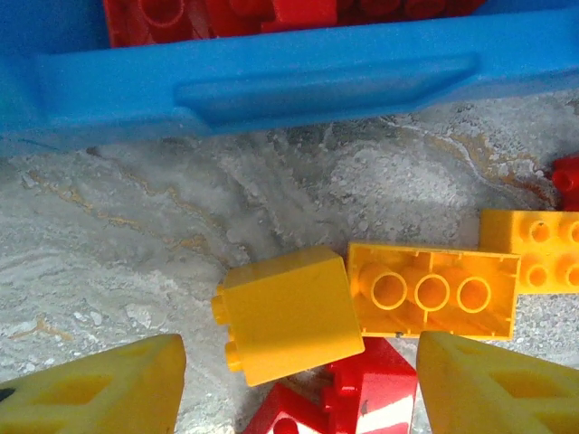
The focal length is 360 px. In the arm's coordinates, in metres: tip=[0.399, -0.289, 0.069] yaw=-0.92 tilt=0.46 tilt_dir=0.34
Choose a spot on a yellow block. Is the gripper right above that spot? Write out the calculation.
Yellow block: at (285, 312)
Where the gripper would land: (291, 331)
Error right in the image ≈ -0.002 m
Error up in the image ≈ 0.006 m
Image right, in the arm's axes = (cos(yaw), sin(yaw)) = (cos(-0.92), sin(-0.92)) = (0.606, -0.796)
Image up, in the arm's axes = (-sin(yaw), cos(yaw)) = (0.796, 0.606)
Move = error right * image right + error up * image up = -0.002 * (0.606, -0.796) + 0.006 * (0.796, 0.606) = (0.004, 0.005) m
Goal = tip + move = (0.399, -0.289) + (0.004, 0.005) = (0.403, -0.284) m
Distance to move = sqrt(0.004^2 + 0.005^2) = 0.006 m
Lined up (within 0.02 m)? 0.006 < 0.02, so yes
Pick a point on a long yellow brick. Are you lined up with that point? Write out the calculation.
Long yellow brick: at (432, 291)
Where the gripper would land: (291, 331)
Error right in the image ≈ 0.052 m
Error up in the image ≈ 0.008 m
Image right, in the arm's axes = (cos(yaw), sin(yaw)) = (cos(-0.92), sin(-0.92)) = (0.606, -0.796)
Image up, in the arm's axes = (-sin(yaw), cos(yaw)) = (0.796, 0.606)
Move = error right * image right + error up * image up = 0.052 * (0.606, -0.796) + 0.008 * (0.796, 0.606) = (0.038, -0.037) m
Goal = tip + move = (0.399, -0.289) + (0.038, -0.037) = (0.437, -0.326) m
Distance to move = sqrt(0.038^2 + (-0.037)^2) = 0.053 m
Lined up (within 0.02 m)? 0.053 >= 0.02, so no
